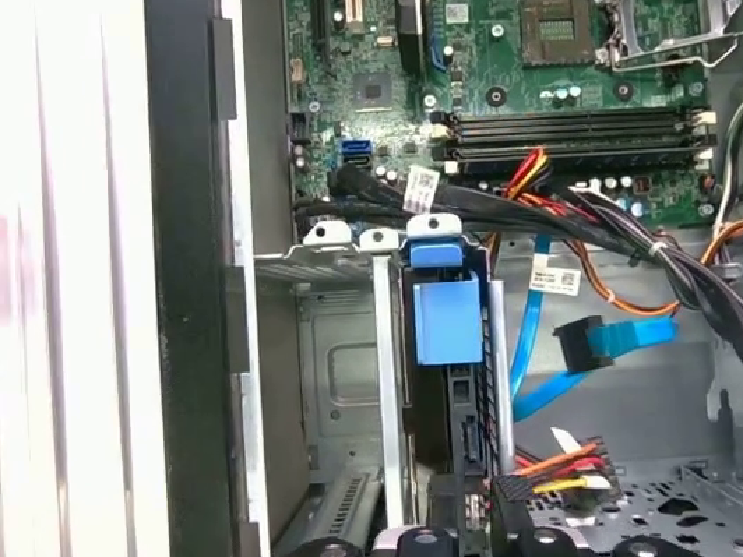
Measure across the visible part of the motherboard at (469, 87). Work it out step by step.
Physical size ≈ 24.1 cm
Edge pixels: (291, 87), (705, 87)
Size in the image = 705 − 291 = 414 px
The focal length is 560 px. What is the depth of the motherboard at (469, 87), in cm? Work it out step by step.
Depth = focal length × physical size ÷ size in the image = 560 × 24.1 ÷ 414 = 32.6 cm
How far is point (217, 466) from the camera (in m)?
0.158
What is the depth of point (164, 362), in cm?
15.8
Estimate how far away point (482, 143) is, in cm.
31.1
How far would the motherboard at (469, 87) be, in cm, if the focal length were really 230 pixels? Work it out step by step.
Depth = focal length × physical size ÷ size in the image = 230 × 24.1 ÷ 414 = 13.4 cm
